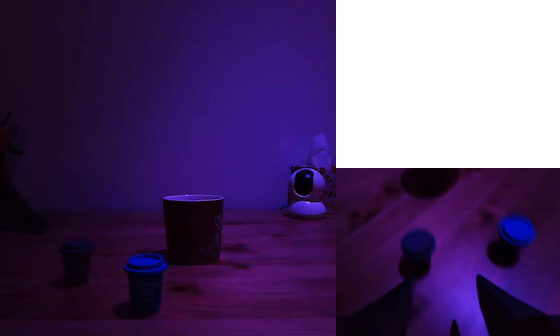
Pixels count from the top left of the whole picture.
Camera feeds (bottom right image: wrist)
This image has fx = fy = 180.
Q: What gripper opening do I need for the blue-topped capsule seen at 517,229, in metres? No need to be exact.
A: Roughly 0.04 m
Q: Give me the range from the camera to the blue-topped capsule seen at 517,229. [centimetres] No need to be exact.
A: Roughly 19 cm
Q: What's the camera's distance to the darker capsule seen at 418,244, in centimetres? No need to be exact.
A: Roughly 18 cm
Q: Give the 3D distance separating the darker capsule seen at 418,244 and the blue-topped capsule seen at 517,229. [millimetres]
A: Roughly 106 mm
